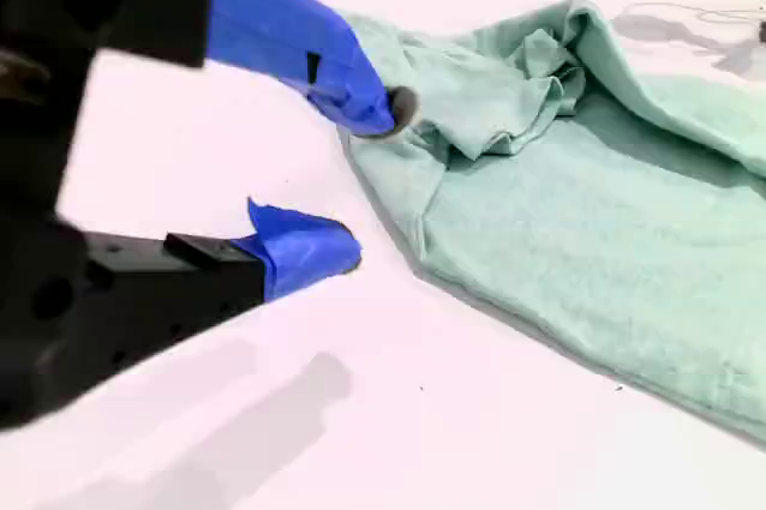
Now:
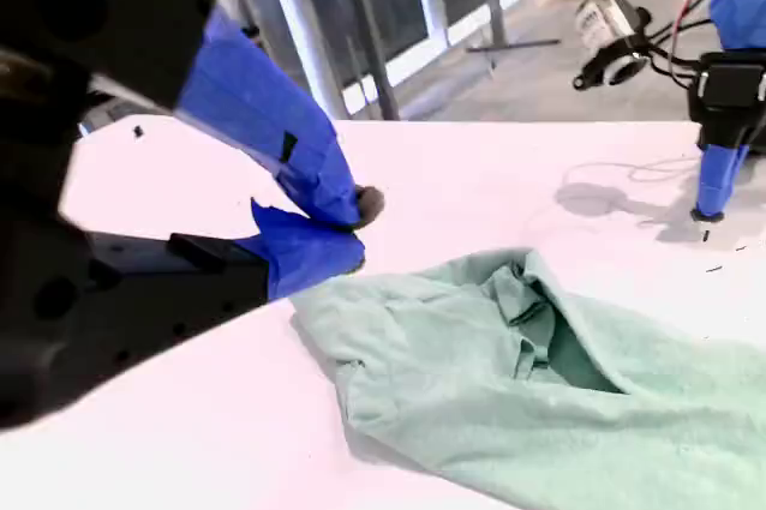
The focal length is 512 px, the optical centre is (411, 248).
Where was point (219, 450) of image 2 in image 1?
[165, 209]
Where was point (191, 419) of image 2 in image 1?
[140, 179]
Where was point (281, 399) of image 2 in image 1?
[248, 182]
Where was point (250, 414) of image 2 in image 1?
[209, 188]
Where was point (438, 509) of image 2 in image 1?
[401, 292]
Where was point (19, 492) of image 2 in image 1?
out of view
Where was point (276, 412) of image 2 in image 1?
[240, 191]
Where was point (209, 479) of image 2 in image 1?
[147, 229]
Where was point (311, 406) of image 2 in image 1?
[281, 193]
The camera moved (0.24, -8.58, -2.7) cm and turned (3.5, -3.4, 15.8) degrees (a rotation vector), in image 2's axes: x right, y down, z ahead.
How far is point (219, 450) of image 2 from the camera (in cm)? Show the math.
In image 1: (165, 209)
Lens distortion: too large to triangulate
Depth ≈ 25.6 cm
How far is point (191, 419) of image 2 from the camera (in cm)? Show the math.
In image 1: (140, 179)
Lens distortion: too large to triangulate
Depth ≈ 27.6 cm
